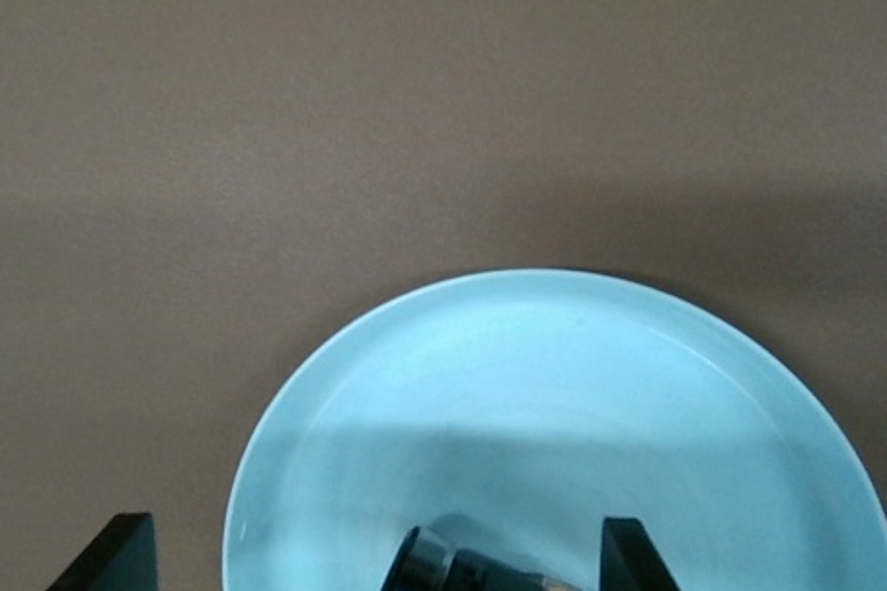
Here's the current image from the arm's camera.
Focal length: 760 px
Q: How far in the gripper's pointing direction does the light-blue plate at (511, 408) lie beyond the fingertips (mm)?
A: Approx. 58 millimeters.
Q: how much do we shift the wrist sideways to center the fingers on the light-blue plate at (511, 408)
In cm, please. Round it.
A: Right 4 centimeters.
